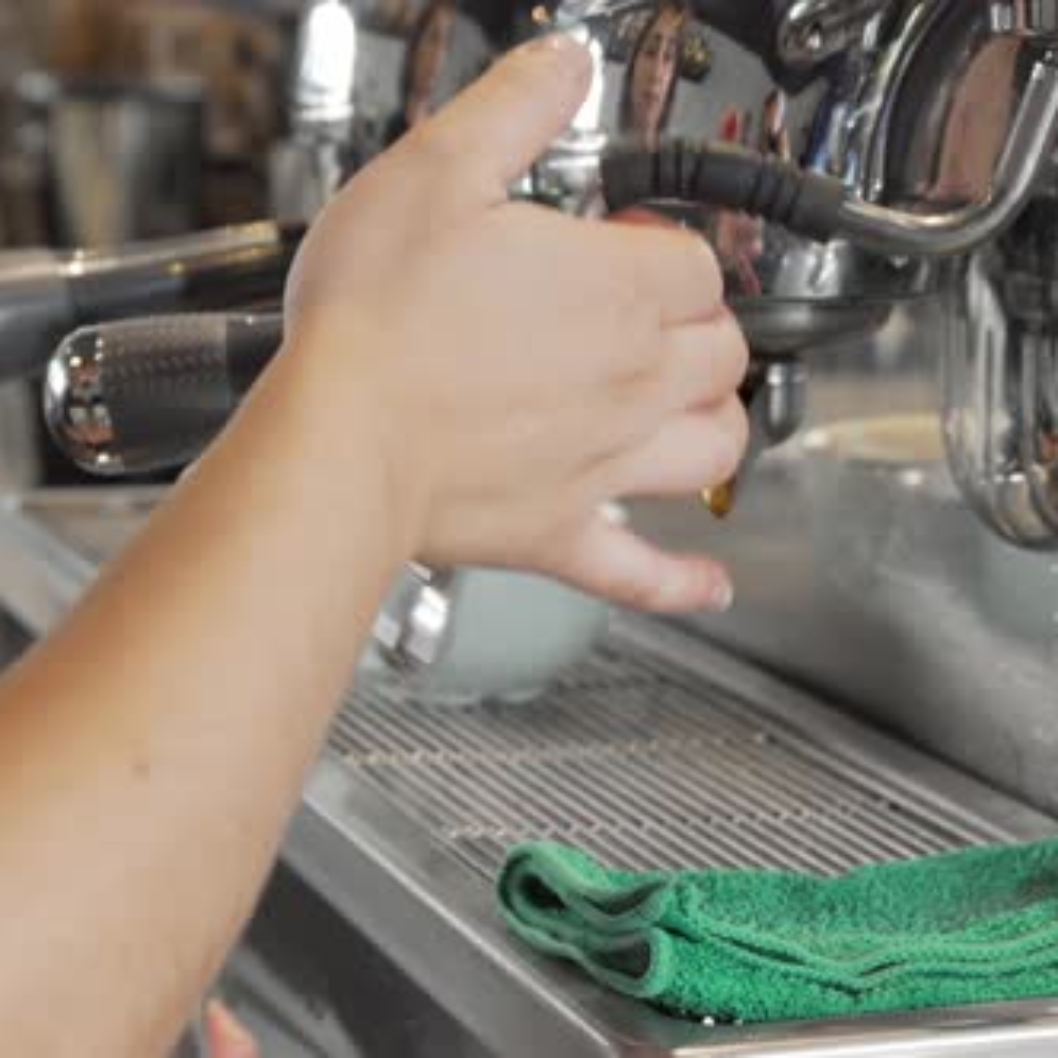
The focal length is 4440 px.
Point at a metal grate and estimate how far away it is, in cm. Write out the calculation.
Location: (632, 775)
Endpoints: (333, 737), (983, 839)
Size in pixels = √((983 − 333)² + (839 − 737)²) = 658 px
True size ≈ 20.9 cm
Depth = focal length × true size ÷ size in pixels = 4440 × 20.9 ÷ 658 = 141.0 cm
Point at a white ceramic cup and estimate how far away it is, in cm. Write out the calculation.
Location: (489, 632)
Endpoints: (361, 658), (610, 610)
Size in pixels = √((610 − 361)² + (658 − 610)²) = 254 px
True size ≈ 8.6 cm
Depth = focal length × true size ÷ size in pixels = 4440 × 8.6 ÷ 254 = 150.3 cm
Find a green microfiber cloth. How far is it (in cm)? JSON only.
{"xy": [897, 928], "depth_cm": 118.1}
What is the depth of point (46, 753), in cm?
94.4
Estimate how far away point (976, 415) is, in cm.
133.1
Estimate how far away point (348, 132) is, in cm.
134.4
